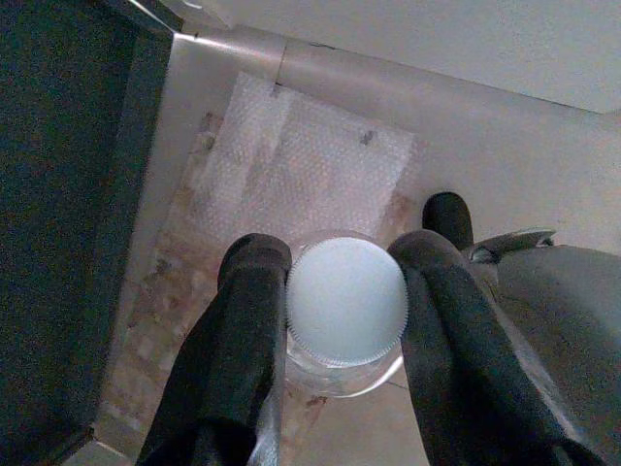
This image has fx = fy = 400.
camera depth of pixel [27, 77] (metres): 0.459
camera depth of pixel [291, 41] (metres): 0.615
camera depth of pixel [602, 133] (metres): 0.562
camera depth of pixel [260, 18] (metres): 0.544
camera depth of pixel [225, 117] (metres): 0.679
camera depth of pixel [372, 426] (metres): 0.678
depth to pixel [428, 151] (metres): 0.616
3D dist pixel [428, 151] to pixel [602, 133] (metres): 0.244
